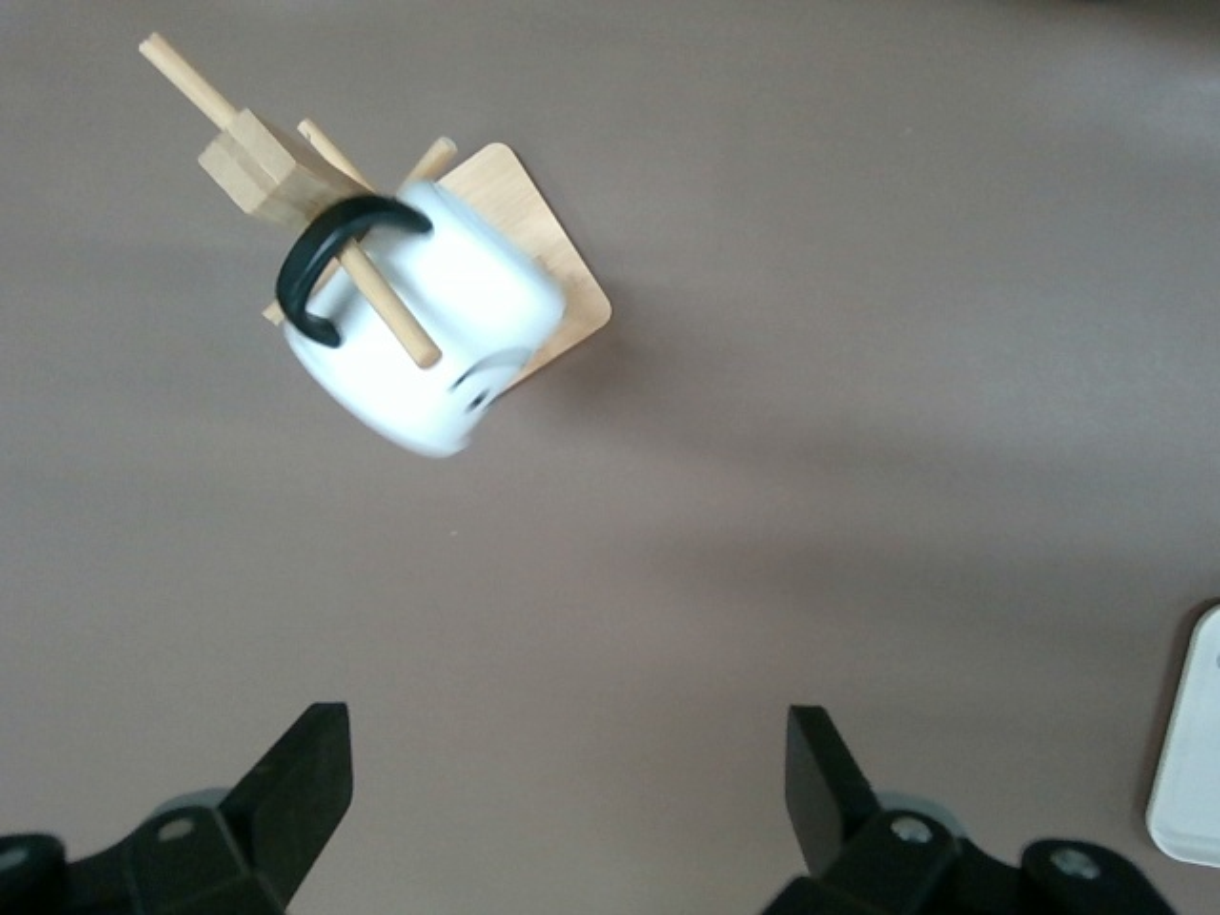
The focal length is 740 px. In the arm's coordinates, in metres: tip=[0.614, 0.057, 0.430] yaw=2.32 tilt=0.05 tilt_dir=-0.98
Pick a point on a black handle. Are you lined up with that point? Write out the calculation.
Black handle: at (353, 214)
Spot straight below the gripper: (631, 499)
Offset right in the image ≈ -0.088 m
Offset up in the image ≈ 0.146 m
Image right, in the arm's axes = (cos(yaw), sin(yaw)) = (cos(2.32), sin(2.32)) = (-0.681, 0.732)
Image up, in the arm's axes = (-sin(yaw), cos(yaw)) = (-0.732, -0.681)
Move = offset right × image right + offset up × image up = -0.088 × (-0.681, 0.732) + 0.146 × (-0.732, -0.681) = (-0.047, -0.164) m
Target = tip + move = (0.614, 0.057) + (-0.047, -0.164) = (0.567, -0.107) m
Length of the move = √((-0.047)² + (-0.164)²) = 0.171 m
Lined up (within 0.02 m)? 0.171 ≥ 0.02, so no
